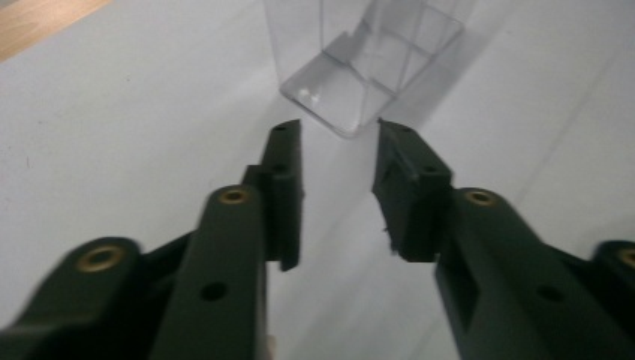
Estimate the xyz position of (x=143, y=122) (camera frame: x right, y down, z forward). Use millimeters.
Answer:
(-103, -34, 190)

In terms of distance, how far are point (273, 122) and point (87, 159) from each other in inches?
4.13

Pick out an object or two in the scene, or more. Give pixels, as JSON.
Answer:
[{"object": "box", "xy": [367, 63]}]

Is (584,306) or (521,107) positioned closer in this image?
(584,306)

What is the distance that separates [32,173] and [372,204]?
0.604 feet

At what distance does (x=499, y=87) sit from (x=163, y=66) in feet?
0.69

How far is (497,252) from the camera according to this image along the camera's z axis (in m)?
0.06

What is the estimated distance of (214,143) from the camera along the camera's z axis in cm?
18.2

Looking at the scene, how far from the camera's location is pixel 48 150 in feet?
0.60

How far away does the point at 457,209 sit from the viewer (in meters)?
0.08

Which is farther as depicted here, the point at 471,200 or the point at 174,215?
the point at 174,215

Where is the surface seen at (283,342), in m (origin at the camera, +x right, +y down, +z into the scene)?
(-0.014, 0.068, 0.136)

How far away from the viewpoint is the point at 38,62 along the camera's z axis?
0.708 feet

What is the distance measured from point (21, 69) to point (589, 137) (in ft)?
1.15

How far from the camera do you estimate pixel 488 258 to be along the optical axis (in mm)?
61

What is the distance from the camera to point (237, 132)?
18.5cm

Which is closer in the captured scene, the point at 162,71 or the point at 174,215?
the point at 174,215

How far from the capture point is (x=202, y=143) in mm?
182
